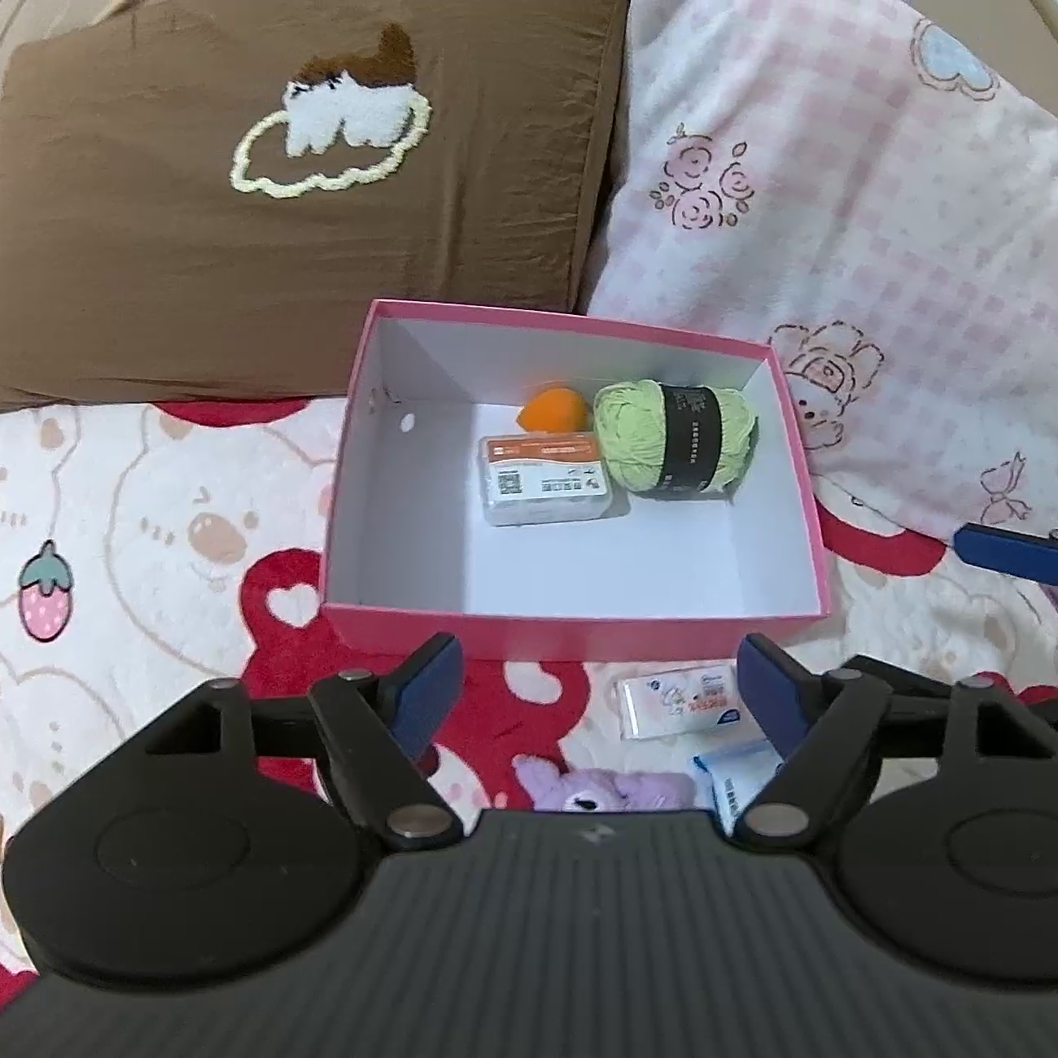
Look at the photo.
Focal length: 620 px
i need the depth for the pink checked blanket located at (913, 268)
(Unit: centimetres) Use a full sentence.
The pink checked blanket located at (913, 268) appears at a camera distance of 34.4 cm.
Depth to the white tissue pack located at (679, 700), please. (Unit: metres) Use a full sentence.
In camera coordinates, the white tissue pack located at (679, 700) has a depth of 0.377 m.
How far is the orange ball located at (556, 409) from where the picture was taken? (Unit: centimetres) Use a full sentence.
The orange ball located at (556, 409) sits 44.2 cm from the camera.
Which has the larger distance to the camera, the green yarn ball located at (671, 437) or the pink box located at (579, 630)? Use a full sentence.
Between the green yarn ball located at (671, 437) and the pink box located at (579, 630), the more distant from the lens is the green yarn ball.
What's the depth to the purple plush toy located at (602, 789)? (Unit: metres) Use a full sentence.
Looking through the camera, the purple plush toy located at (602, 789) is about 0.332 m away.
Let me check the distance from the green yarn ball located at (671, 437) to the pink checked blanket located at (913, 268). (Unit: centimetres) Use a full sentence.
The distance of the green yarn ball located at (671, 437) from the pink checked blanket located at (913, 268) is about 20.6 cm.
